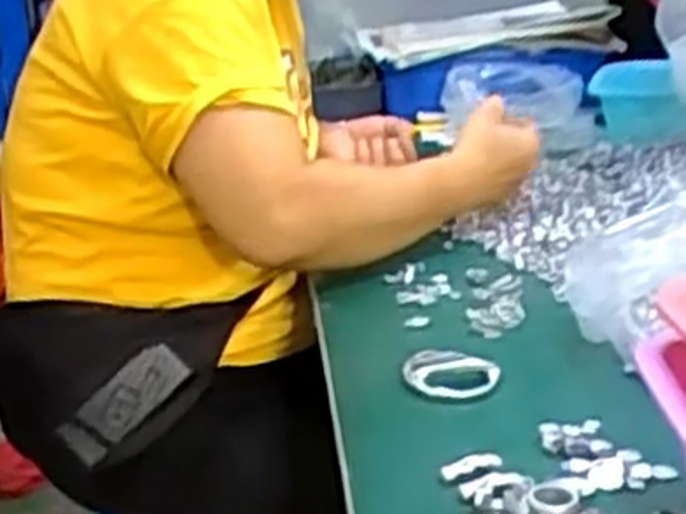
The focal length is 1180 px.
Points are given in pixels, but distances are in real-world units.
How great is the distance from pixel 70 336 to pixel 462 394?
0.408m

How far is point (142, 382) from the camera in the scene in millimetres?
1004

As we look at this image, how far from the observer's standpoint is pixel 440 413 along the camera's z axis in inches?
28.48

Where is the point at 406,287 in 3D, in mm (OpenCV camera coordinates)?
(51, 24, 944)

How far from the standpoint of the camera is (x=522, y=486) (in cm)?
61.7

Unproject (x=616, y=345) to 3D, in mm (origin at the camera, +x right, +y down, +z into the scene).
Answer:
(188, 61, 821)

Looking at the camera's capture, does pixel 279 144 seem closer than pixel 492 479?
No

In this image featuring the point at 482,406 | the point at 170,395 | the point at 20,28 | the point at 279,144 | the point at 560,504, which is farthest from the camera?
the point at 20,28

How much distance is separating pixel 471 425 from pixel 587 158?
678 millimetres

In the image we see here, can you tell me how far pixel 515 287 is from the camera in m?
0.927

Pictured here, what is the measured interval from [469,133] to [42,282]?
1.321 ft

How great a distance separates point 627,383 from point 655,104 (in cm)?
67.3

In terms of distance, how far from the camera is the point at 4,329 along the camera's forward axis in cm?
103.3

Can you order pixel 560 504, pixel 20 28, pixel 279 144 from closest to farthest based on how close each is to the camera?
pixel 560 504 → pixel 279 144 → pixel 20 28

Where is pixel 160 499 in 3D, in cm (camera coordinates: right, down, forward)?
(-16.8, 22.3, 107.3)

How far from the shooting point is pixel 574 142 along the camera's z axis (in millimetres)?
1405

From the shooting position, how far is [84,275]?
102.2 centimetres

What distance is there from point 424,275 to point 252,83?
21.2 centimetres

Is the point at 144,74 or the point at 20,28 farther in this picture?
the point at 20,28

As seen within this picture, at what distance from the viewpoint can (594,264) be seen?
79.0 centimetres

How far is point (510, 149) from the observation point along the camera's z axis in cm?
105.6

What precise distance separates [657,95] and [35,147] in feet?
2.310

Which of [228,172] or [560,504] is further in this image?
[228,172]
